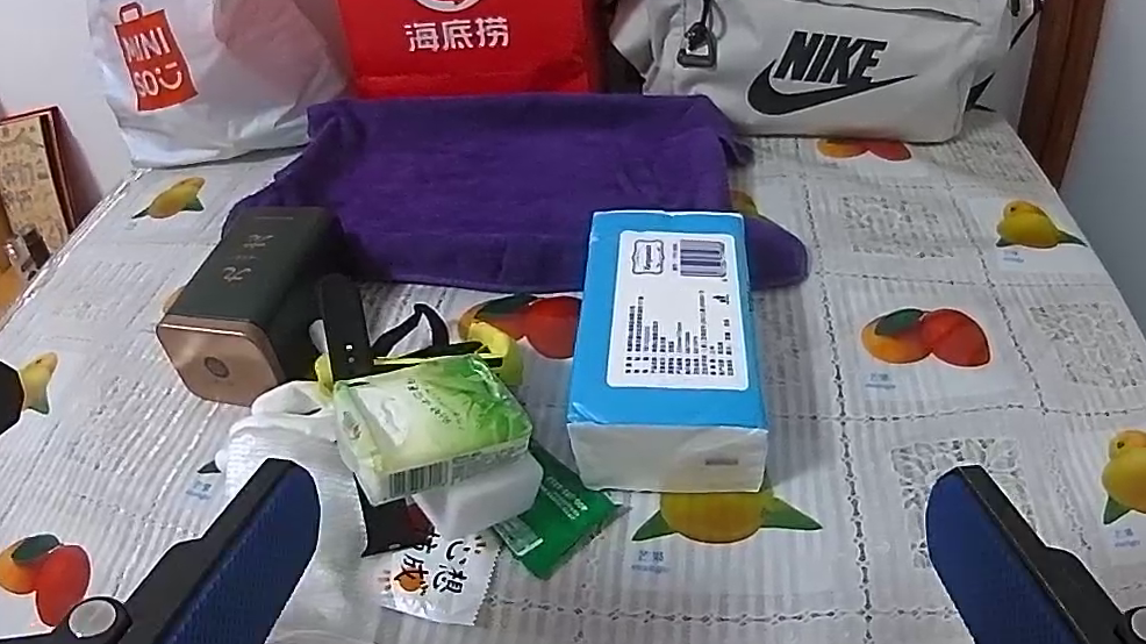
Would a gripper moving from the grey Nike pouch to the soft green tissue pack at (431, 423) need to go rightward in the frame?
No.

In a depth map coloured red for near and blue for far, would the grey Nike pouch be redder than the soft green tissue pack at (431, 423)?
No.

Counting pixel columns from the left edge, does the grey Nike pouch come after the middle column?
Yes.

Sorting objects by depth in ascending order, with depth measured from the camera, which comes first, the grey Nike pouch or the blue tissue pack at (664, 413)?
The blue tissue pack.

Printing this photo line by line beginning at the top, would the grey Nike pouch start printing earlier than the blue tissue pack at (664, 413)?
Yes.

If the wrist camera were rolled a half turn about its viewing axis before the shot, which side of the blue tissue pack at (664, 413) would the soft green tissue pack at (431, 423) appear on, left or right?
Right.

